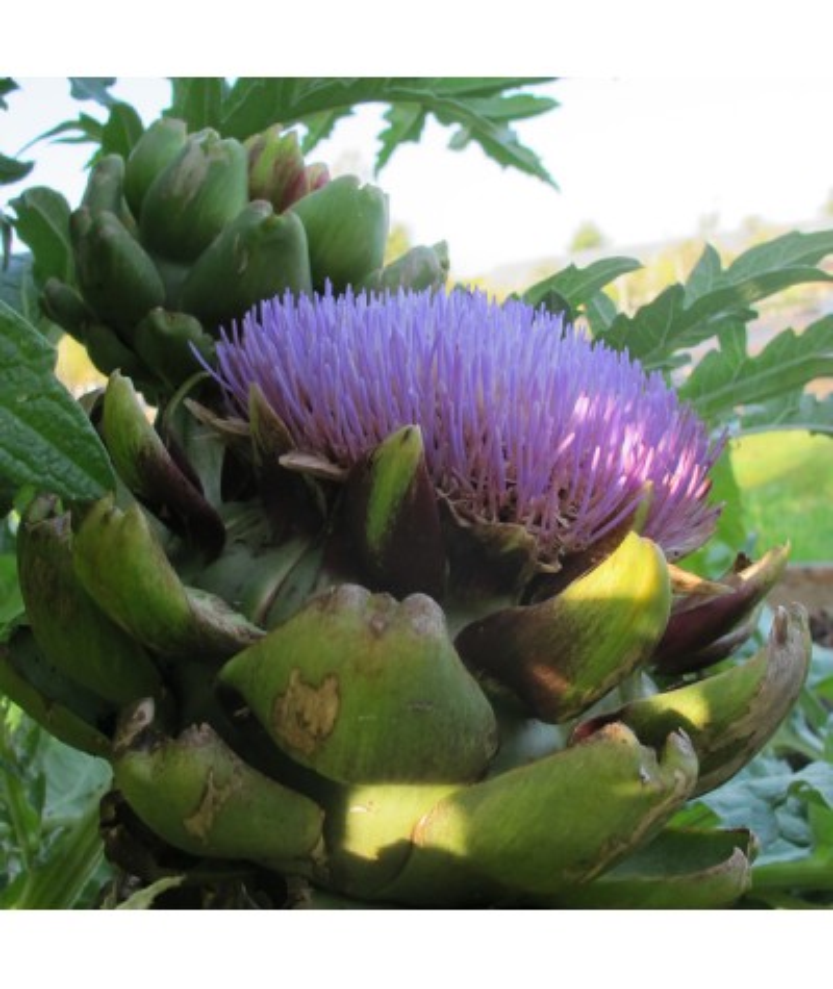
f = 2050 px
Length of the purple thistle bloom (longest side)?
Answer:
0.089 metres
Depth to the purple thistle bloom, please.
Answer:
0.362 metres
